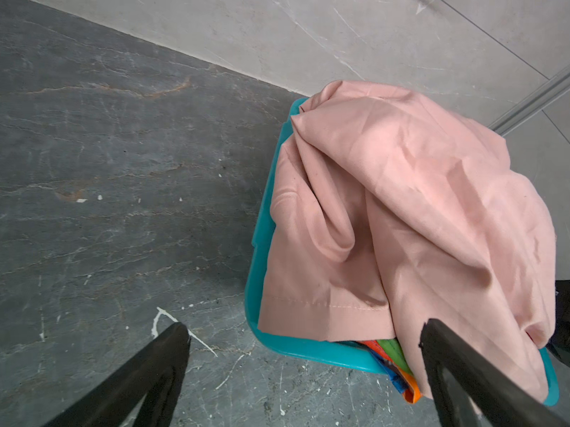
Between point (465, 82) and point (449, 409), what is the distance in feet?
2.14

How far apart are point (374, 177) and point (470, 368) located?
115 mm

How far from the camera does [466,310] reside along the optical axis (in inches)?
5.68

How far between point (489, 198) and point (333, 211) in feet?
0.39

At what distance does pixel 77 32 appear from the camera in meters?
0.34

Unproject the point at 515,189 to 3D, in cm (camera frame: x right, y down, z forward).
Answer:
(19.2, -1.9, 18.1)

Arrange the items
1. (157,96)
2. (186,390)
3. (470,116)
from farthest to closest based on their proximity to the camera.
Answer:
(470,116)
(157,96)
(186,390)

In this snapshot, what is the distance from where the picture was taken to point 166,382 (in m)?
0.09

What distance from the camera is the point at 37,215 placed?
0.24 m

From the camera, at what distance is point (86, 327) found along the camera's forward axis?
0.22 metres

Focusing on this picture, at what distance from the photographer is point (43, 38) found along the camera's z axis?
0.32 m

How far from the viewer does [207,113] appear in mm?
362

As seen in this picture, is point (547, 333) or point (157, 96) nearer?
point (547, 333)

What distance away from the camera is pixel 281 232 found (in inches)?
6.55

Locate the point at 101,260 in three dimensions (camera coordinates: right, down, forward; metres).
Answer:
(-0.167, 0.040, 0.239)

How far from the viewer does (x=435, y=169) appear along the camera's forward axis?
172 mm

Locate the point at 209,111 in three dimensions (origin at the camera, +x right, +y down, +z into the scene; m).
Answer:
(-0.111, -0.144, 0.365)

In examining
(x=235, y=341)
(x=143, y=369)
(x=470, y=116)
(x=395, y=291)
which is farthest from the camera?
(x=470, y=116)

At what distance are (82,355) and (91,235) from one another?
0.10 m

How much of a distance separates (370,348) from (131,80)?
0.41m

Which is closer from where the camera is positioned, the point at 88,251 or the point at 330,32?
the point at 88,251

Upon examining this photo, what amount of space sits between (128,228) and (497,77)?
2.474ft
